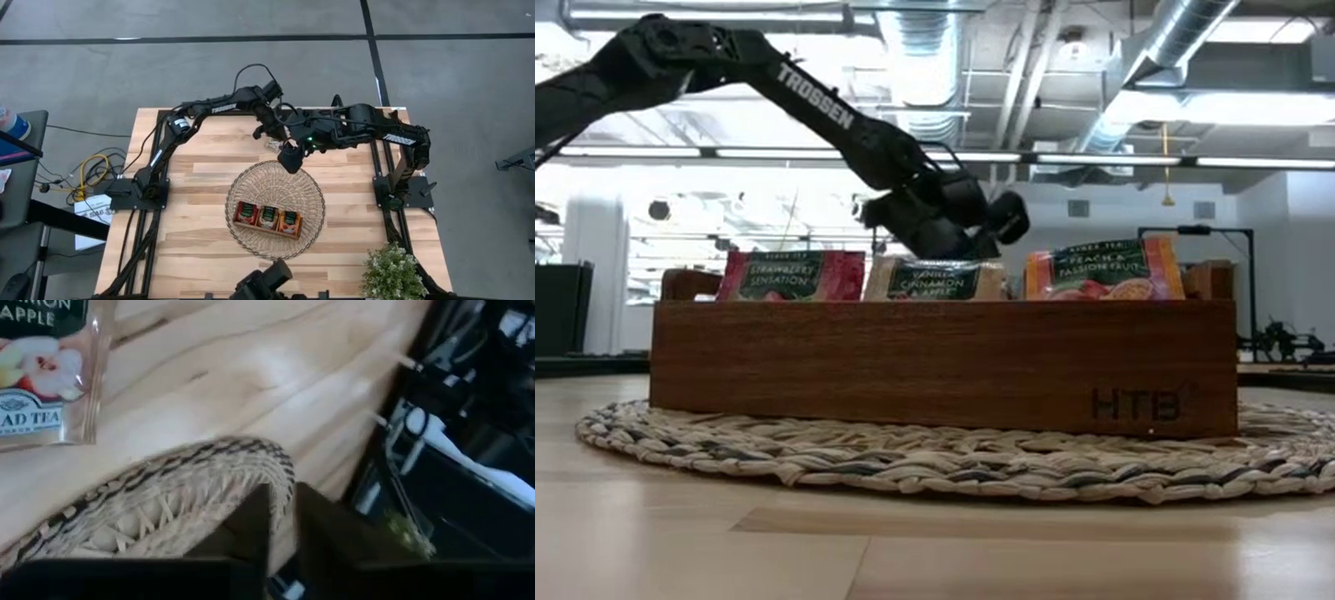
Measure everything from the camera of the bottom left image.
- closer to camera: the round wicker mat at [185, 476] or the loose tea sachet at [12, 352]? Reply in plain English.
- When the round wicker mat at [185, 476] and the loose tea sachet at [12, 352] are compared by distance to the camera, the closer is the loose tea sachet.
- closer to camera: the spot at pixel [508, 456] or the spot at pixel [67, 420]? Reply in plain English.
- When the spot at pixel [508, 456] and the spot at pixel [67, 420] are compared by distance to the camera, the closer is the spot at pixel [67, 420].
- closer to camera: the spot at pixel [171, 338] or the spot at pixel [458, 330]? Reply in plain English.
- When the spot at pixel [171, 338] and the spot at pixel [458, 330] are compared by distance to the camera, the closer is the spot at pixel [171, 338].
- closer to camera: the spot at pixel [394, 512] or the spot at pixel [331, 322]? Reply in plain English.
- When the spot at pixel [394, 512] and the spot at pixel [331, 322] are compared by distance to the camera, the closer is the spot at pixel [331, 322].
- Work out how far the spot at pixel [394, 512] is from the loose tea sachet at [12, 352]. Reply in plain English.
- The actual distance between the spot at pixel [394, 512] and the loose tea sachet at [12, 352] is close to 60.5 cm.
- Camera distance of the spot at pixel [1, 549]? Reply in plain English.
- In camera coordinates, the spot at pixel [1, 549] has a depth of 13.4 cm.
